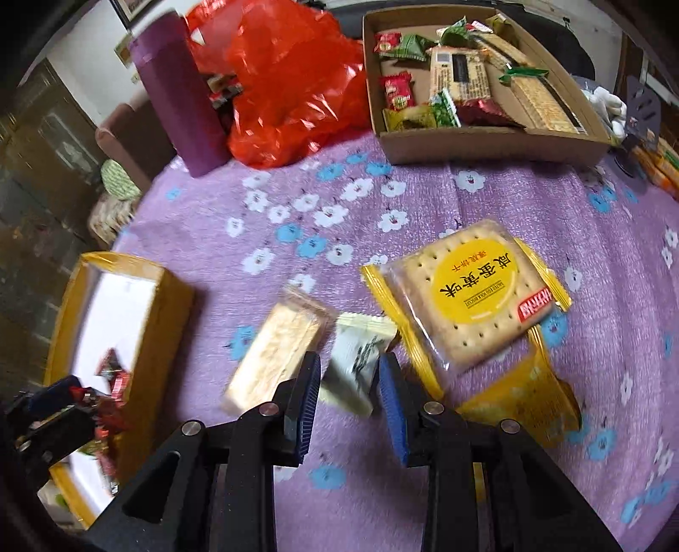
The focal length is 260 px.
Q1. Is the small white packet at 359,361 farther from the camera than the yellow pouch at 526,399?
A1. Yes.

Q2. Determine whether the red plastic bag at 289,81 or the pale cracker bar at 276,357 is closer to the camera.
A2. pale cracker bar

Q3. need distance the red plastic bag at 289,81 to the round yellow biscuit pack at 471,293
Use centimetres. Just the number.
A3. 22.9

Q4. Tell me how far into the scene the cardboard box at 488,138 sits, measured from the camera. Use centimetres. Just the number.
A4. 13.8

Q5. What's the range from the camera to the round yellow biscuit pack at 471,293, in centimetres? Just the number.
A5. 12.2

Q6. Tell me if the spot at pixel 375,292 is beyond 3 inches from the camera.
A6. Yes.

